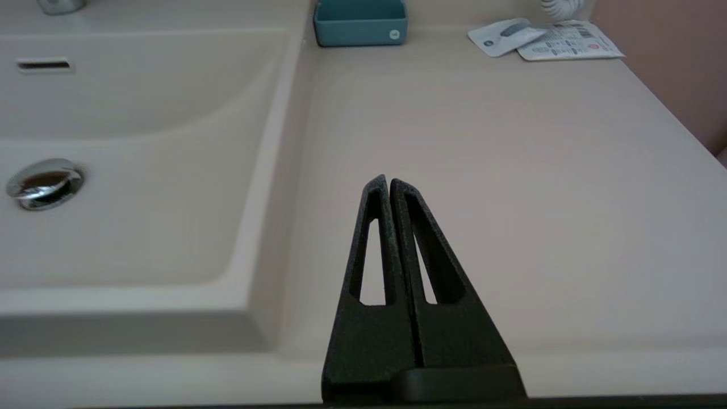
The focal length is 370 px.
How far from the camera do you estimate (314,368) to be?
0.23 meters

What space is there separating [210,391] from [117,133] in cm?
37.8

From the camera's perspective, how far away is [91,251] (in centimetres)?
34.9

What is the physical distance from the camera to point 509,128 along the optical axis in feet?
1.26

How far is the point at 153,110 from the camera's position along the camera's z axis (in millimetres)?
444

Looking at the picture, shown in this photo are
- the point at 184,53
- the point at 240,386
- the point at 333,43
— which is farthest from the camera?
the point at 333,43

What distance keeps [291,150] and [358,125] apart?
4.30 inches

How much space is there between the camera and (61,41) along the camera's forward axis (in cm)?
40.7

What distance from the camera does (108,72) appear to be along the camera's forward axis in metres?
0.42

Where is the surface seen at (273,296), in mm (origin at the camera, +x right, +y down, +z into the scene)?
(-62, 62, 247)

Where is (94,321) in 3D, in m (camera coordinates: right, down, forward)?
(-0.151, 0.065, 0.202)

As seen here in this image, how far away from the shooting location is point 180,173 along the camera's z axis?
408 millimetres

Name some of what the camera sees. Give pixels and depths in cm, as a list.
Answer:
- teal tray (360, 23): 46.4 cm
- bare counter (510, 170): 34.6 cm
- basin (131, 227): 36.5 cm

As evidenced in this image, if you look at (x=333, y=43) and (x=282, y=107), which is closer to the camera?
(x=282, y=107)

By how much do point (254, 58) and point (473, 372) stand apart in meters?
0.43

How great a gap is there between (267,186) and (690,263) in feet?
1.05

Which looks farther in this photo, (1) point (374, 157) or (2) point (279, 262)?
(1) point (374, 157)

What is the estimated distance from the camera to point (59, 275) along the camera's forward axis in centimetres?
33.4
